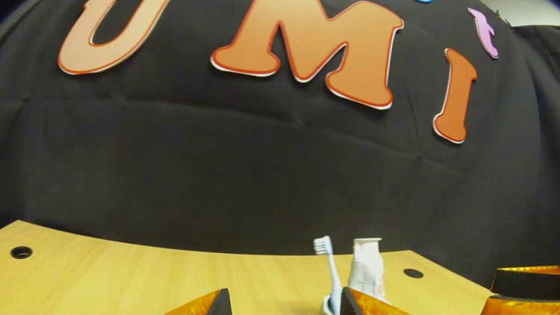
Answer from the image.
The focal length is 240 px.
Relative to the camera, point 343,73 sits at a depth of 18.7 in.
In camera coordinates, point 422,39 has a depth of 19.1 in.
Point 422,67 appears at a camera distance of 19.9 in.
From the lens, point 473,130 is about 23.2 in away.
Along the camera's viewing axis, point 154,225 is 16.8 in out.
